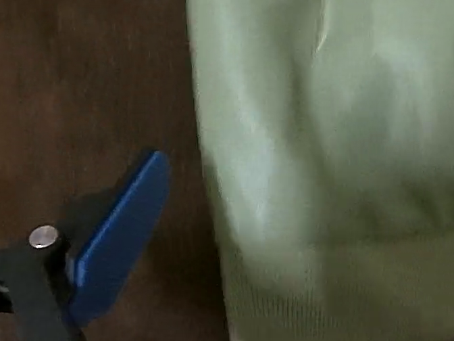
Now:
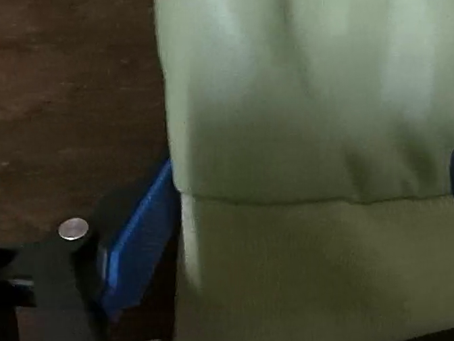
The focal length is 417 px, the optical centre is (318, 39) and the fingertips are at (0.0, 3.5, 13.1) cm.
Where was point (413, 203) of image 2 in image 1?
[424, 240]
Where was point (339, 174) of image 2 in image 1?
[354, 221]
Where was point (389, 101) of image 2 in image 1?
[395, 159]
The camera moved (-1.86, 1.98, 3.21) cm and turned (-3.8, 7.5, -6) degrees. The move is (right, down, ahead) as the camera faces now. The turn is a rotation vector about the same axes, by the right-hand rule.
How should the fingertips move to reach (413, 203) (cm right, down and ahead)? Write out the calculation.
Match in image 1: (424, 240)
Lens distortion: large, but it mostly cancels out here
Without the rotation = (424, 240) rotated by (3.8, -7.5, 6) degrees = (346, 210)
Disparity in x = 346 − 413 = -67 px
Pixels from centre = 346 − 318 = 28 px
Depth = (focal length × move right − pixels from centre × move ahead) ÷ disparity = (417 × (-1.86) − 28 × 3.21) ÷ (-67) = (-775.62 − 89.88) ÷ (-67) = -865.5 ÷ (-67) = 12.9 cm
Right of the camera ≈ 3.2 cm
Down from the camera ≈ 5.5 cm
From the fingertips = (right, down, depth) − fingertips = (3.2, 5.5, 12.9) − (0.0, 3.5, 13.1) = (3.2, 2.0, -0.2) cm
Between the fingers? no
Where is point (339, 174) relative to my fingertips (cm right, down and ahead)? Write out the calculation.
Match in image 1: (354, 221)
Lens distortion: large, but it mostly cancels out here
Without the rotation = (354, 221) rotated by (3.8, -7.5, 6) degrees = (282, 189)
Disparity in x = 282 − 339 = -57 px
Pixels from centre = 282 − 318 = -36 px
Depth = (focal length × move right − pixels from centre × move ahead) ÷ disparity = (417 × (-1.86) − (-36) × 3.21) ÷ (-57) = (-775.62 − (-115.56)) ÷ (-57) = -660.06 ÷ (-57) = 11.6 cm
Right of the camera = (x − centre x) × depth ÷ focal length = (339 − 318) × 11.6 ÷ 417 = 0.6 cm
Down from the camera = (y − centre y) × depth ÷ focal length = (174 − 39) × 11.6 ÷ 417 = 3.8 cm
From the fingertips = (right, down, depth) − fingertips = (0.6, 3.8, 11.6) − (0.0, 3.5, 13.1) = (0.6, 0.3, -1.5) cm
Between the fingers? yes
